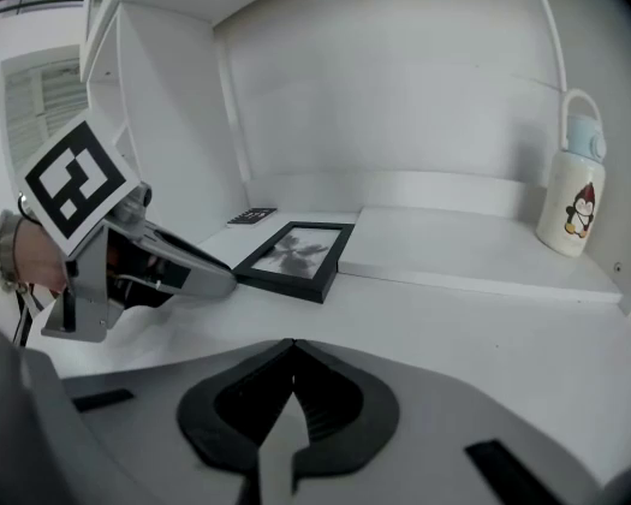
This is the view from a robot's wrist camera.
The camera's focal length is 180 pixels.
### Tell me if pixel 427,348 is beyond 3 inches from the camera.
yes

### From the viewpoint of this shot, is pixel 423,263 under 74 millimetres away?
no

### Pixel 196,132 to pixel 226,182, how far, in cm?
approx. 12 centimetres

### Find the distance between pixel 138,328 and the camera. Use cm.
approx. 14 centimetres

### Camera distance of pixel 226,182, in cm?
approx. 37 centimetres

